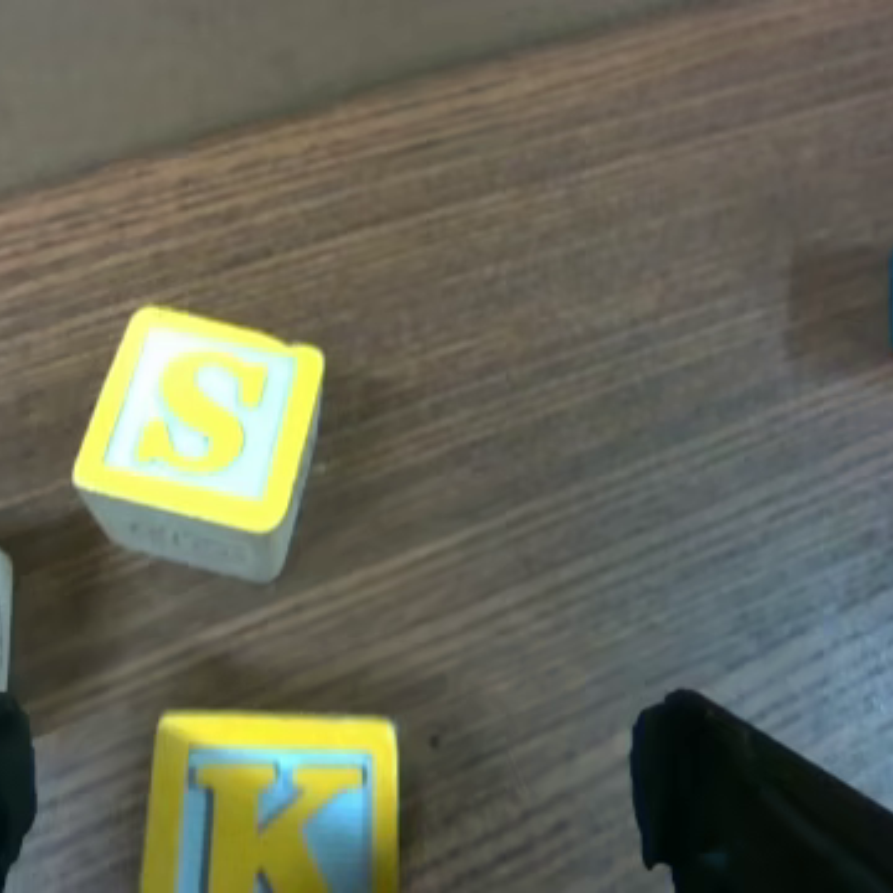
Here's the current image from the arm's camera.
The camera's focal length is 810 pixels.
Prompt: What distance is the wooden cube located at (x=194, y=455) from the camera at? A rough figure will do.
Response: The scene depth at the wooden cube located at (x=194, y=455) is 114 mm.

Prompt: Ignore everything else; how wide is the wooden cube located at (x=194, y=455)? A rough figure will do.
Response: The width across the wooden cube located at (x=194, y=455) works out to 31 mm.

